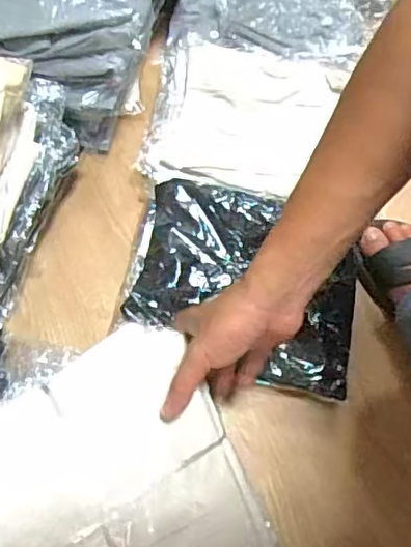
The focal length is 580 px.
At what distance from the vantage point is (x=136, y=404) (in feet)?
1.712

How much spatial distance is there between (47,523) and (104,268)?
0.910 ft

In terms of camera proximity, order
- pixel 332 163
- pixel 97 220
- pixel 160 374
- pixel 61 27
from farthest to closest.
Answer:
pixel 97 220
pixel 61 27
pixel 160 374
pixel 332 163

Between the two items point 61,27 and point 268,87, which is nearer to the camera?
point 61,27

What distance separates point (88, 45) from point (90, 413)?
387 millimetres

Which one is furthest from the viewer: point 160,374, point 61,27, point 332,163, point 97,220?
point 97,220

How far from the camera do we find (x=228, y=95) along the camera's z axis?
701 mm

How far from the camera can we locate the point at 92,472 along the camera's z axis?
0.487 metres

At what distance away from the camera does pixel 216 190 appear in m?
0.641

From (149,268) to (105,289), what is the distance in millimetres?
61

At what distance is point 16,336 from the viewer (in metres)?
0.628

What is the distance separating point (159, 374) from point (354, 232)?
0.217 meters

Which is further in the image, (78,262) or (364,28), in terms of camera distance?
(364,28)

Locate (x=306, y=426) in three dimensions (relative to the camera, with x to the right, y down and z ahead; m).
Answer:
(0.102, 0.153, 0.631)

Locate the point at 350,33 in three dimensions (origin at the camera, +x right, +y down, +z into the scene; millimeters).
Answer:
(191, -317, 745)

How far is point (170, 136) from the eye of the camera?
690 mm

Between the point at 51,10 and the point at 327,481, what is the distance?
571 millimetres

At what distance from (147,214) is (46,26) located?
0.240m

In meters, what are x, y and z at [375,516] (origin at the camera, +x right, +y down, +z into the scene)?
(0.163, 0.232, 0.615)

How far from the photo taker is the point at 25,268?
0.653 meters

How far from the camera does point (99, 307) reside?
2.121 ft

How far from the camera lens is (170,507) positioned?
0.483 m

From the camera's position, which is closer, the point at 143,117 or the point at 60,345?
the point at 60,345
